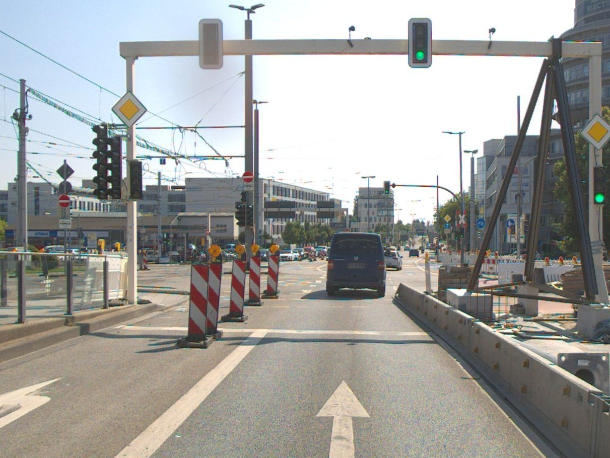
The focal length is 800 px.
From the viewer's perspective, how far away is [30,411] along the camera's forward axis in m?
7.50

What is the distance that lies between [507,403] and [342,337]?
19.1 feet

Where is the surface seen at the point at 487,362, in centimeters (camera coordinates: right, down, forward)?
(233, 163, 1007)

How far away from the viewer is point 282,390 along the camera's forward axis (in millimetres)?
8735

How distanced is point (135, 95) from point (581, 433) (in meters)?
14.9

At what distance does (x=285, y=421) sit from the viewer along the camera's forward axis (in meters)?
7.24

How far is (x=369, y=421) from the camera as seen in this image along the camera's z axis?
7.06 metres

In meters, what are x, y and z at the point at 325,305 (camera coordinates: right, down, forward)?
(0.54, 1.90, 20.81)

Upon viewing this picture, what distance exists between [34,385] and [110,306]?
849cm

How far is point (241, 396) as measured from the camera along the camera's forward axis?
8269mm

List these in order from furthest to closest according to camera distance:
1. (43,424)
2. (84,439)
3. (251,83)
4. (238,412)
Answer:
(251,83)
(238,412)
(43,424)
(84,439)

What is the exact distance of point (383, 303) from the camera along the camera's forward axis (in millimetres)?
21891

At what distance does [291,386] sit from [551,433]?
10.3ft

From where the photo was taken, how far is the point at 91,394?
827cm

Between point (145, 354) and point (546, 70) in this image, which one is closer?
point (145, 354)

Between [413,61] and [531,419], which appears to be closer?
[531,419]

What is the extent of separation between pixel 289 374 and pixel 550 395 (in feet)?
12.0

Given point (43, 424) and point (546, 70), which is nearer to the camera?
point (43, 424)

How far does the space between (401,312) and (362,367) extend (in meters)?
8.88

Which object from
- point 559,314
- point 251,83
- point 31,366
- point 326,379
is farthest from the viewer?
point 251,83

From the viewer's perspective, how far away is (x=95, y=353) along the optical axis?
37.3 feet

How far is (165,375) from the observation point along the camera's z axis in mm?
9567

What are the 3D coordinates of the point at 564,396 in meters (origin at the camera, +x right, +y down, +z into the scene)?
(2.11, 1.30, 6.37)
